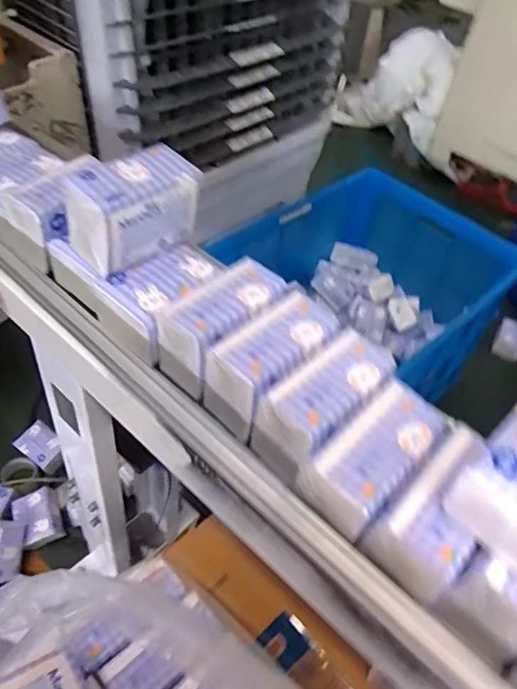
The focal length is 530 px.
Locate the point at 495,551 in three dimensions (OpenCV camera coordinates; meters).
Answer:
(0.163, 0.143, 0.357)

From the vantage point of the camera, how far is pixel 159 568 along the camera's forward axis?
1.907 ft

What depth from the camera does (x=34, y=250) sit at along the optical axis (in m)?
0.611

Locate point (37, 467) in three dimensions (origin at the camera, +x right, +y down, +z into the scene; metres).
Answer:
(-0.572, 0.318, 1.363)

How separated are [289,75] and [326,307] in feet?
2.093

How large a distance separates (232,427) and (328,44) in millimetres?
1097

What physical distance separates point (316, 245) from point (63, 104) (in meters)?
0.864

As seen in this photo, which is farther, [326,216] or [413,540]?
[326,216]

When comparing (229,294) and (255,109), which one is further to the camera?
(255,109)

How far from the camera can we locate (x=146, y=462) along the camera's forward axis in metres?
0.800

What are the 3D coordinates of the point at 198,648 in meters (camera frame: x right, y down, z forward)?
(-0.061, 0.311, 0.532)

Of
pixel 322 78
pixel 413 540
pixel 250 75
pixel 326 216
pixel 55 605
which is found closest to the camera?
pixel 413 540

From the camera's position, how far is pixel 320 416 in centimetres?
42.6

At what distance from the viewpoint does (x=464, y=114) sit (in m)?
2.230

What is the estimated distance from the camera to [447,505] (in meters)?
0.368

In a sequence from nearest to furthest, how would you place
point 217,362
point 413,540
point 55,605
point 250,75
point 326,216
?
point 413,540 → point 217,362 → point 55,605 → point 250,75 → point 326,216

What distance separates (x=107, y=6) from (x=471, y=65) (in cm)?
178.6

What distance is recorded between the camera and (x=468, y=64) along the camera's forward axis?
84.00 inches

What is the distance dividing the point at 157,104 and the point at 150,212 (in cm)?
58.7

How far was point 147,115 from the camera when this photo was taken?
1.001 metres

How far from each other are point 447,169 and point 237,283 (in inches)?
88.86

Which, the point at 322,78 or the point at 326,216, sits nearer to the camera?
the point at 322,78

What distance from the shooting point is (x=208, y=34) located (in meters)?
0.993
